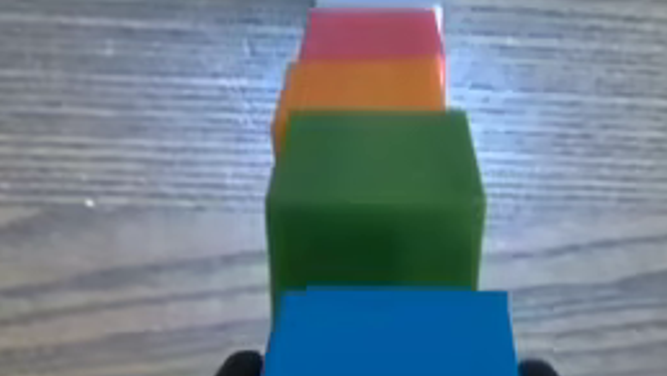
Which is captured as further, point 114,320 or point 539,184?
point 114,320

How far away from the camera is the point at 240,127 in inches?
8.21

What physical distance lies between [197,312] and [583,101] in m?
0.117

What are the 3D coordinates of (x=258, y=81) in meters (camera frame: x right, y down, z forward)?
(-0.017, -0.026, 0.203)

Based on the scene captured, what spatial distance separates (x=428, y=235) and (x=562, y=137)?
115 mm

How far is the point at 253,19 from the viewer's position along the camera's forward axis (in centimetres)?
19.6

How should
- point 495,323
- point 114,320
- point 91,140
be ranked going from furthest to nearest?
point 114,320
point 91,140
point 495,323

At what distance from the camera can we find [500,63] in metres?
0.198

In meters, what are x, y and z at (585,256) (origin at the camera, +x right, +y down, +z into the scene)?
(0.067, 0.018, 0.222)

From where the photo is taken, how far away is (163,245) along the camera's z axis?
0.226 m

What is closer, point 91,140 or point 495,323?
point 495,323

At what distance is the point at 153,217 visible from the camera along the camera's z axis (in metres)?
0.222

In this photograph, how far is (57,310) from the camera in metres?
0.237

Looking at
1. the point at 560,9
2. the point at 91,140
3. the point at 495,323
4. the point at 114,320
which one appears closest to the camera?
the point at 495,323

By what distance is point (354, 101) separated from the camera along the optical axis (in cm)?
12.6

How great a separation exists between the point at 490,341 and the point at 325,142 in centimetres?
3.7

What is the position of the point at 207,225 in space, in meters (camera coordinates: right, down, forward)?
(-0.032, 0.009, 0.222)

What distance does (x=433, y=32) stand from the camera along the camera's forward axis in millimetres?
151

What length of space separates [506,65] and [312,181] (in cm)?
10.7

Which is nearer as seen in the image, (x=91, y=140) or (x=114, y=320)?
(x=91, y=140)

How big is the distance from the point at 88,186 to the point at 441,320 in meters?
0.149

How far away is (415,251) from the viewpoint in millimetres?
103
